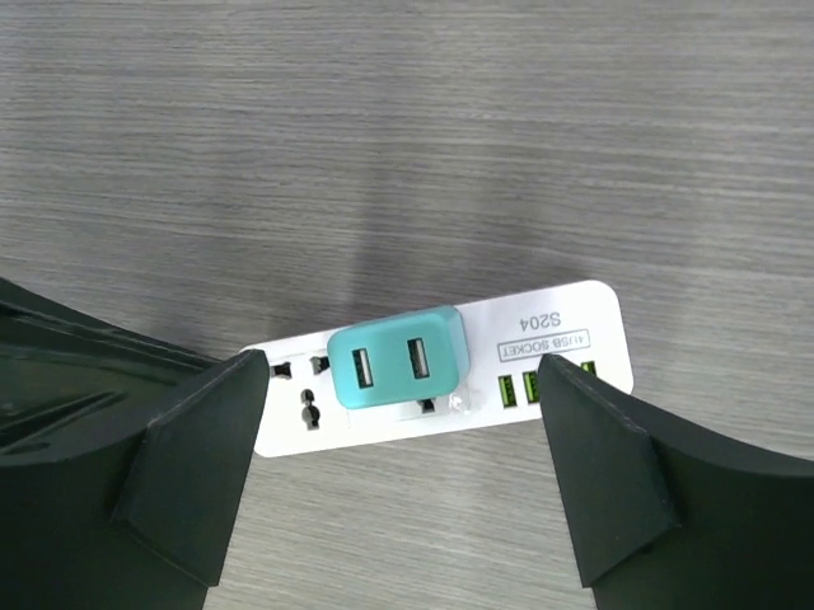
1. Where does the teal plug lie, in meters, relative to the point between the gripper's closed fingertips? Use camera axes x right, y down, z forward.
[-0.001, 0.000, 0.011]
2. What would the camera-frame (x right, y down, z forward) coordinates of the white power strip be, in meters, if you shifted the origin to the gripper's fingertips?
[0.055, -0.006, 0.038]
